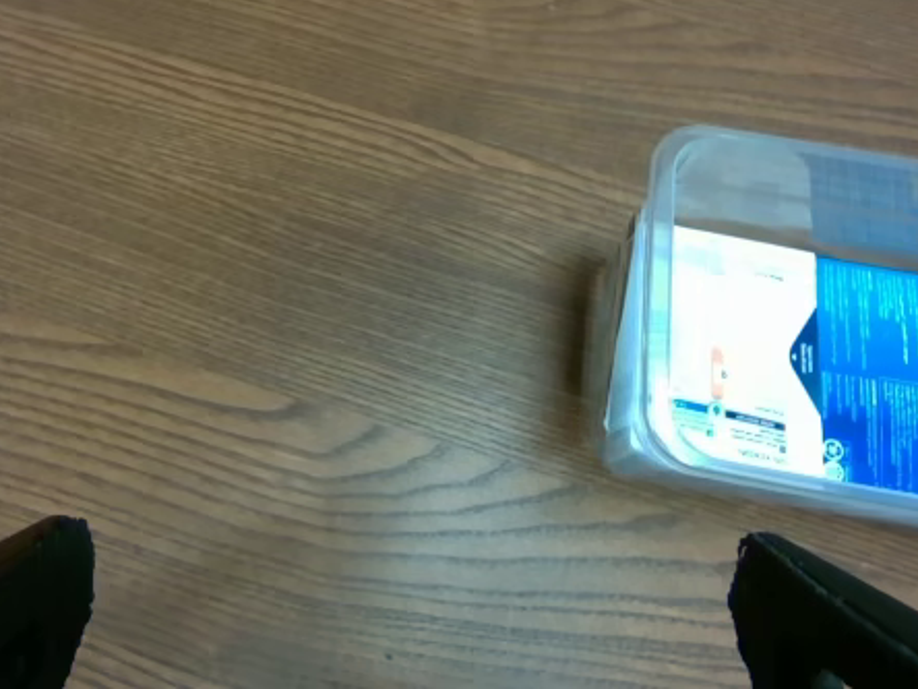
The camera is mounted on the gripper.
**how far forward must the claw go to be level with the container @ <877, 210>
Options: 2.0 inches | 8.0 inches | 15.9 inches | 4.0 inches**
8.0 inches

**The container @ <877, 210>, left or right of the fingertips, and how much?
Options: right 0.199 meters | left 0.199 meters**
right 0.199 meters

